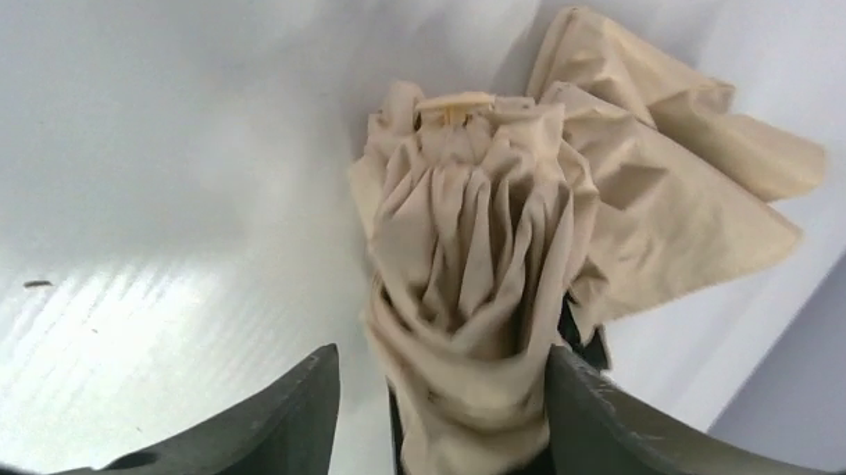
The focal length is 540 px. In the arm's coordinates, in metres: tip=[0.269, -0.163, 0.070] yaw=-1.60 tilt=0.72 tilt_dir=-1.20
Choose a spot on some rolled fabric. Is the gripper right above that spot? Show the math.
Rolled fabric: at (473, 278)
Spot straight below the gripper: (331, 263)
Error right in the image ≈ 0.009 m
Error up in the image ≈ 0.021 m, after correcting for the viewing angle (in raw pixels, the point is below the landing spot)
Image right, in the arm's axes = (cos(yaw), sin(yaw)) = (cos(-1.60), sin(-1.60)) = (-0.029, -1.000)
Image up, in the arm's axes = (-sin(yaw), cos(yaw)) = (1.000, -0.029)
Move = error right · image right + error up · image up = 0.009 · (-0.029, -1.000) + 0.021 · (1.000, -0.029) = (0.021, -0.010) m
New position = tip + move = (0.269, -0.163) + (0.021, -0.010) = (0.290, -0.173) m
Length of the move = √(0.021² + (-0.010)²) = 0.023 m
Lined up (within 0.02 m)? 0.023 ≥ 0.02, so no
